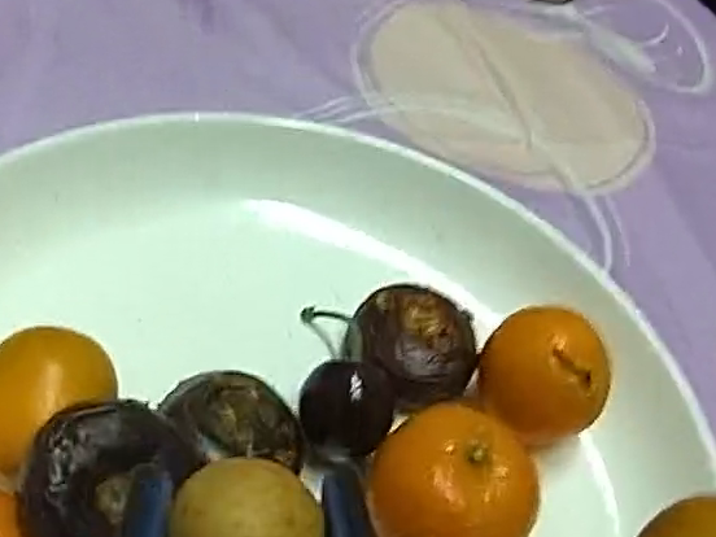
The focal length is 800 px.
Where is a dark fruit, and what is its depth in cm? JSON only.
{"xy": [86, 454], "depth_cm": 15.9}
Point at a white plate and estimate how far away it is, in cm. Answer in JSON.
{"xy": [179, 243], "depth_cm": 25.1}
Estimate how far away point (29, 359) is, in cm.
18.2
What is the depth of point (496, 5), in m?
0.433
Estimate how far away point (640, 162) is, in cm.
34.4
